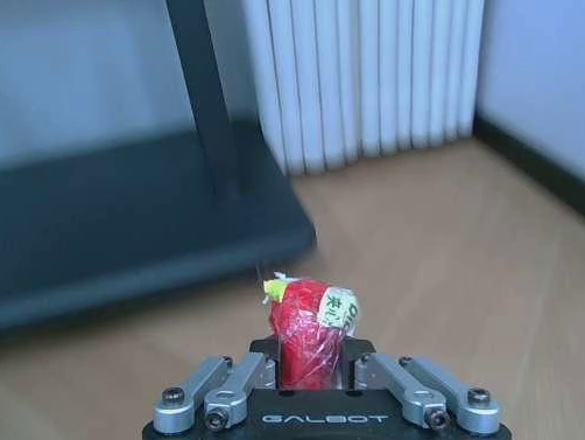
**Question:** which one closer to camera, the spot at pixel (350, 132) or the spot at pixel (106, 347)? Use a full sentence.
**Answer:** In the depth comparison of the spot at pixel (350, 132) and the spot at pixel (106, 347), the closer one is the spot at pixel (106, 347).

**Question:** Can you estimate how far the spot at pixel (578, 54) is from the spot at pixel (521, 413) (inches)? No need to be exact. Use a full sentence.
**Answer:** Measured point to point, the spot at pixel (521, 413) and the spot at pixel (578, 54) are 19 inches apart.

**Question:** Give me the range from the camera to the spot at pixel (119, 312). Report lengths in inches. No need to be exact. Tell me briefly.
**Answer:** The depth of the spot at pixel (119, 312) is 22 inches.

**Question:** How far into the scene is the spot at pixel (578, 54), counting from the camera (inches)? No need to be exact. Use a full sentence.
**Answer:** The spot at pixel (578, 54) is at a depth of 24 inches.

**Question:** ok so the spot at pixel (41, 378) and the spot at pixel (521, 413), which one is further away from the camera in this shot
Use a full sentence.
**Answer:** Given the spot at pixel (41, 378) and the spot at pixel (521, 413), the farther one from the lens is the spot at pixel (41, 378).

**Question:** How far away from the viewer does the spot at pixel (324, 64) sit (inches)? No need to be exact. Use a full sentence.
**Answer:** The spot at pixel (324, 64) lies at roughly 28 inches from the camera.

